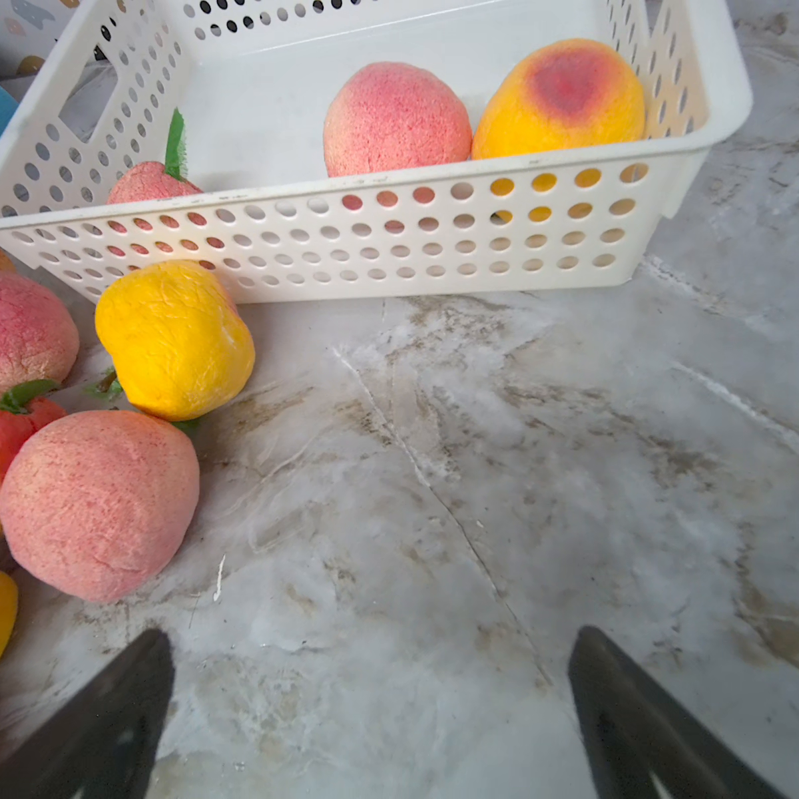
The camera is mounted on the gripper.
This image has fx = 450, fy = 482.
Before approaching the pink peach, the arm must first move 12.1 cm to the left and 7.5 cm up.
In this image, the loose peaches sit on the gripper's left.
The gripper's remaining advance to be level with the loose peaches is 7.1 cm.
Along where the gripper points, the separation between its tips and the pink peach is 19.8 cm.
